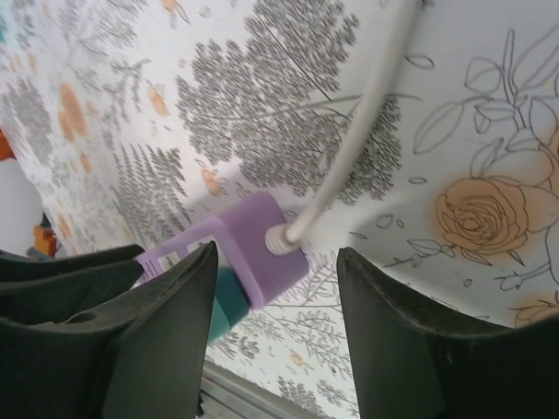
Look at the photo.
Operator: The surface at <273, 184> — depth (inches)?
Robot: Around 6.8 in
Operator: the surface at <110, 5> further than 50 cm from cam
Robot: No
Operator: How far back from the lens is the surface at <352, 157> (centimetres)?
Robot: Around 13.5 cm
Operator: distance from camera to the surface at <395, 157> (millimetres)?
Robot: Around 123 mm
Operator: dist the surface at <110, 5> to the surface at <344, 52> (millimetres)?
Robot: Around 162 mm
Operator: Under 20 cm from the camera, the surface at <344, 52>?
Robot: Yes
